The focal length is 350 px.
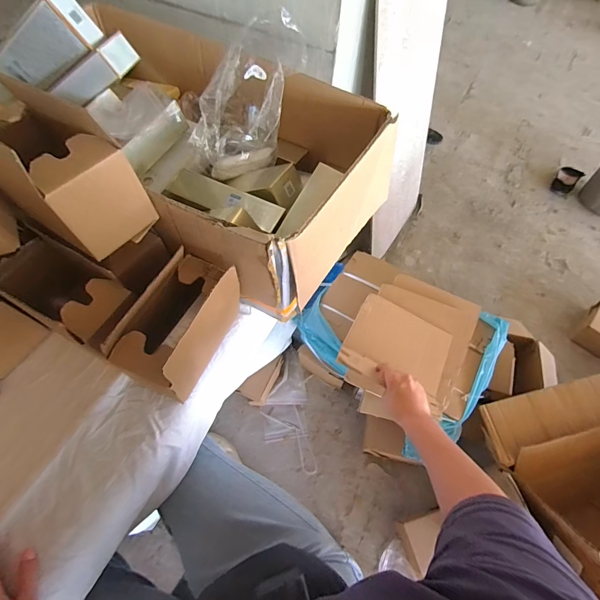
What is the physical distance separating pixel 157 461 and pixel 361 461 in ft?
2.430

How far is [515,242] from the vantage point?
1.536m

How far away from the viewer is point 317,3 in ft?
2.277

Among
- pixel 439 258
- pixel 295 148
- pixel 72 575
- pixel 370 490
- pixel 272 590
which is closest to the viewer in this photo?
pixel 272 590

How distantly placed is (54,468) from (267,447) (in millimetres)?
686

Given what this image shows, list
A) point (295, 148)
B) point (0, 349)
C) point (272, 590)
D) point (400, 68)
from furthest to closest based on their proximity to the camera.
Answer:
point (400, 68), point (295, 148), point (0, 349), point (272, 590)

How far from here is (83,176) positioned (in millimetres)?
364

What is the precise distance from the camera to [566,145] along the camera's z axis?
1.870m

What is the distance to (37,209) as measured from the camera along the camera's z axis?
465 mm

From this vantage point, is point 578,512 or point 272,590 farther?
point 578,512

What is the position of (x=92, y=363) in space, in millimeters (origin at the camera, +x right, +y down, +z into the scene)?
(-325, 99, 546)

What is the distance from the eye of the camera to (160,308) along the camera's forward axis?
494 mm

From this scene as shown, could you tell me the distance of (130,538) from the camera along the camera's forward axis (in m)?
0.964

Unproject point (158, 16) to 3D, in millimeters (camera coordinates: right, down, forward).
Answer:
(-367, -736, 905)

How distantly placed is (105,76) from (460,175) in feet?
5.318

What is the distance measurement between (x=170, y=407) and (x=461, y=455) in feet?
1.375

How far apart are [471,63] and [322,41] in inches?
82.03

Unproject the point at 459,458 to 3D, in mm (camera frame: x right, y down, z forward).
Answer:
(210, 208, 459)

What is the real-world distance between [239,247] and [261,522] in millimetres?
412

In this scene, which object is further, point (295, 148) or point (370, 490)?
point (370, 490)

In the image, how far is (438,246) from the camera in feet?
4.937

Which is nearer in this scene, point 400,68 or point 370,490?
point 400,68

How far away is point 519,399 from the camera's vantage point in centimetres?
83.1
